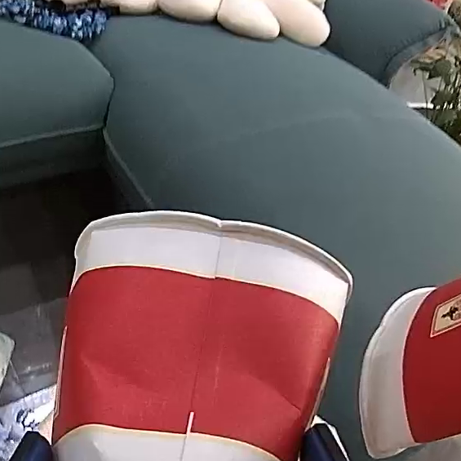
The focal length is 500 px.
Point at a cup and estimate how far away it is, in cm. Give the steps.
Pixel: (200, 336)
Opposite edges: (62, 347), (317, 402)
Apparent size = √((317 − 62)² + (402 − 347)²) = 261 px
Actual size ≈ 6.4 cm
Depth = focal length × actual size / apparent size = 500 × 6.4 / 261 = 12.3 cm
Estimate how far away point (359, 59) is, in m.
1.18
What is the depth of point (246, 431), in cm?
10.8
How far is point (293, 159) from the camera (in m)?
0.73
